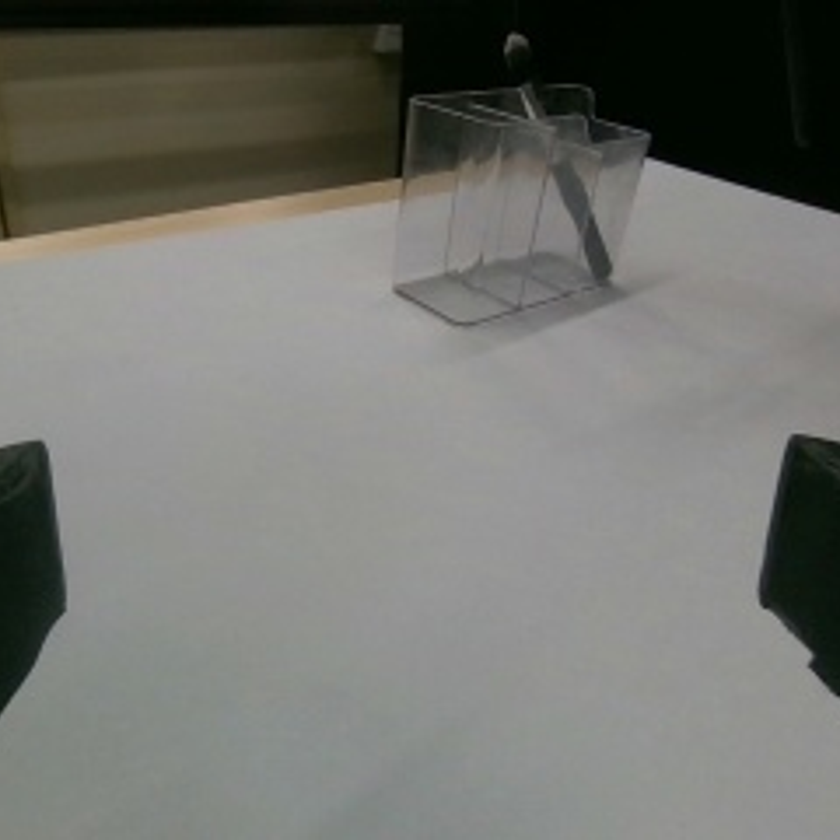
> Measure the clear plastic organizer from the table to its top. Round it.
Approximately 4 inches
